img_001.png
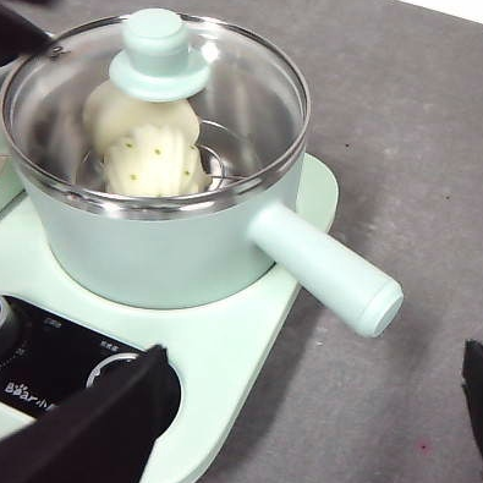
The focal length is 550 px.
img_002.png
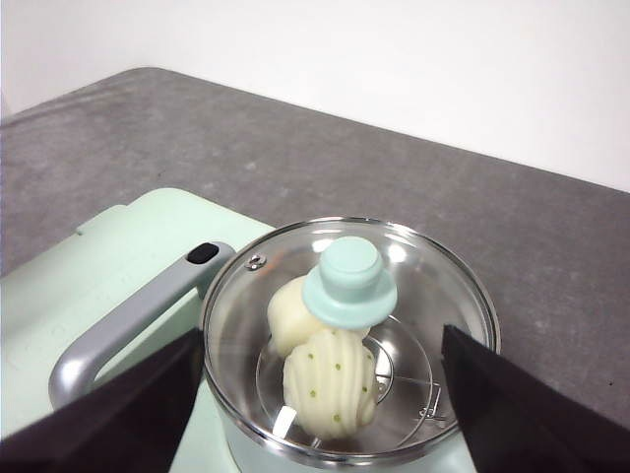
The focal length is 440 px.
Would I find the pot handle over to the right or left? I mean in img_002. left
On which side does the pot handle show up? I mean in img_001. right
